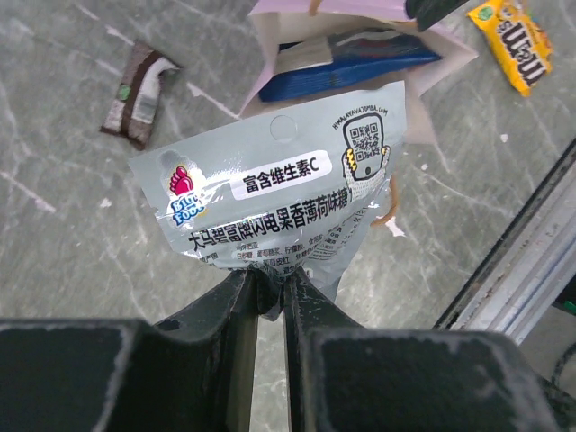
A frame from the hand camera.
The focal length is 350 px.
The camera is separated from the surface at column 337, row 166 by 108 millimeters.
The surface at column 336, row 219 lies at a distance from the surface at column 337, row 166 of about 17 millimeters.
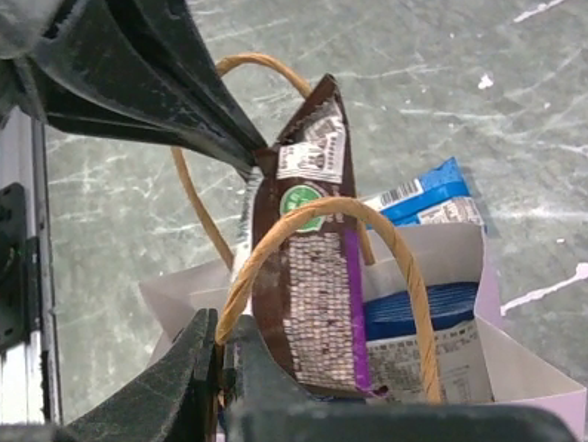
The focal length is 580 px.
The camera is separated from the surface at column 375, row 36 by 557 millimeters.
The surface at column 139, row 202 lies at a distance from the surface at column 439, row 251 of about 395 millimeters.
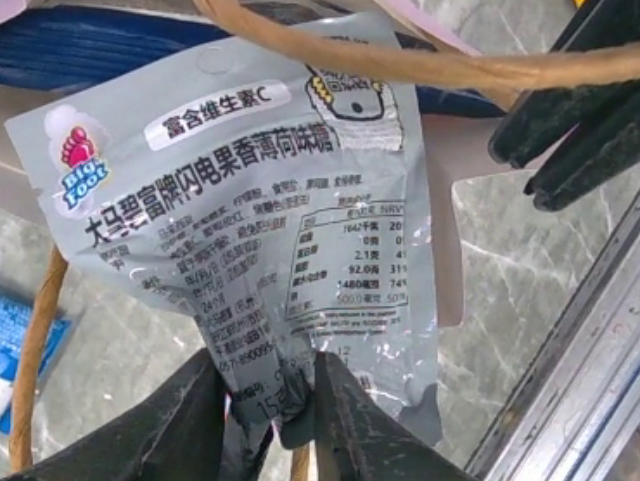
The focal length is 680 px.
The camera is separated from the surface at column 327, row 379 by 119 millimeters.
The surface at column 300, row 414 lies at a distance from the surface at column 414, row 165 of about 58 millimeters.
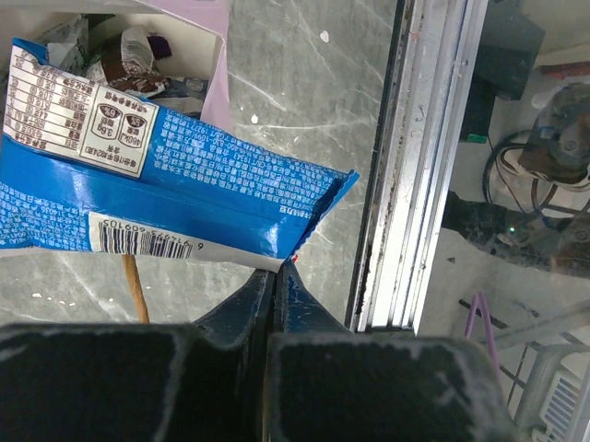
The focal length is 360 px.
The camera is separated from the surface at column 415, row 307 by 462 millimeters.
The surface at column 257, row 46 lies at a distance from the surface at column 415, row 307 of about 355 millimeters.
